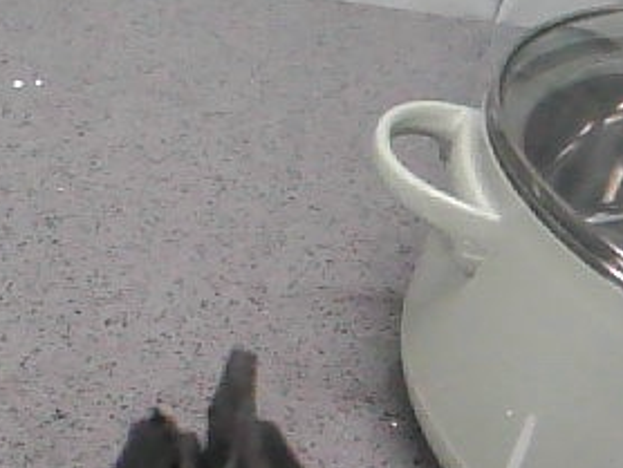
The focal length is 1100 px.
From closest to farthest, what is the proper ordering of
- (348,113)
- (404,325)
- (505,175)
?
(505,175) < (404,325) < (348,113)

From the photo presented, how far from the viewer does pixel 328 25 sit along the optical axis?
73.2cm

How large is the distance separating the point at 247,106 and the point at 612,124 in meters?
0.230

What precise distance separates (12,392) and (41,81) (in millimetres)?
245

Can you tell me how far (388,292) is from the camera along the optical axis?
0.510 meters

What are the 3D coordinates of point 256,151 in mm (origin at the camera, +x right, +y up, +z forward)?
(-30, 45, 590)

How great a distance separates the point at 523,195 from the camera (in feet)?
1.123

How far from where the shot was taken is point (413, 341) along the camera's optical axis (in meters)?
0.412

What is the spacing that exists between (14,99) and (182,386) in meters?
0.230

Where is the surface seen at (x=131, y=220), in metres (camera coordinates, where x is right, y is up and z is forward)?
(-0.086, 0.006, 0.517)

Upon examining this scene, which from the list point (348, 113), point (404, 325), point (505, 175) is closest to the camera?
point (505, 175)

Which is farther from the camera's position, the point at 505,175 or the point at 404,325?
the point at 404,325

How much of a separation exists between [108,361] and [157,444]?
1.084 feet

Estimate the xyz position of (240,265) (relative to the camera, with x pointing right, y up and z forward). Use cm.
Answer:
(-3.3, -1.4, 50.6)

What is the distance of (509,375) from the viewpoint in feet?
1.156

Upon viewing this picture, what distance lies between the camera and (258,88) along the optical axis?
0.645 metres

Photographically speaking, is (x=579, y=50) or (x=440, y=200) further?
(x=579, y=50)

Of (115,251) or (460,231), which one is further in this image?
(115,251)

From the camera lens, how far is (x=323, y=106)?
0.641m

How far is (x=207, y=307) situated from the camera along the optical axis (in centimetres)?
47.7

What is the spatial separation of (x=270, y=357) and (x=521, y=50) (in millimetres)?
158

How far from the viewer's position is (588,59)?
1.435 feet

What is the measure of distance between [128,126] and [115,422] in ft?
0.712
